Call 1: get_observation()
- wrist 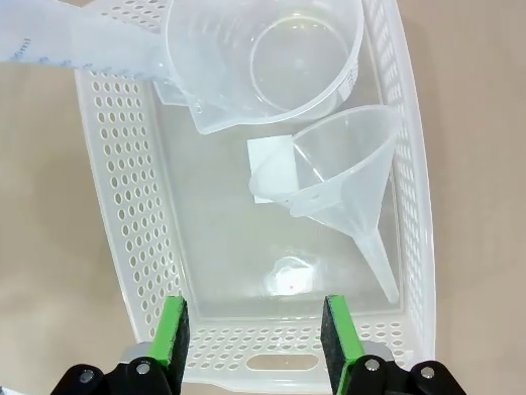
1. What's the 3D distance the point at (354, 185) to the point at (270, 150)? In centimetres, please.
7.0 centimeters
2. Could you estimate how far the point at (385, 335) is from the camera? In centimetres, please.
26.4 centimeters
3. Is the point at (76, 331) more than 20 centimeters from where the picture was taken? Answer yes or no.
Yes
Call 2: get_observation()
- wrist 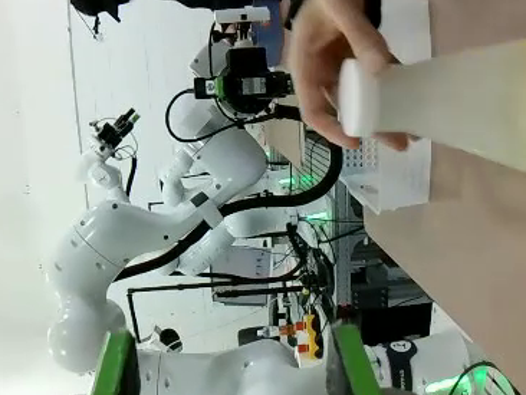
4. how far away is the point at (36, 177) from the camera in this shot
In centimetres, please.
433.7 centimeters
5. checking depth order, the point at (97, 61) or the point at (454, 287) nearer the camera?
The point at (454, 287)
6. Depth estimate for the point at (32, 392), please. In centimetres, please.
382.1 centimeters
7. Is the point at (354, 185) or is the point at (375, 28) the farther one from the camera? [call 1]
The point at (354, 185)
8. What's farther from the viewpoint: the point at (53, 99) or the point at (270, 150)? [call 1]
The point at (53, 99)
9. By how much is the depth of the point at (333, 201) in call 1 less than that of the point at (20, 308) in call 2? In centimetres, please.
427.6 centimeters
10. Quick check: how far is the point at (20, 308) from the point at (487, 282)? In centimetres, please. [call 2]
486.6 centimeters
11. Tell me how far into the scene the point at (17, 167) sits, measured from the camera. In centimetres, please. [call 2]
428.3 centimeters
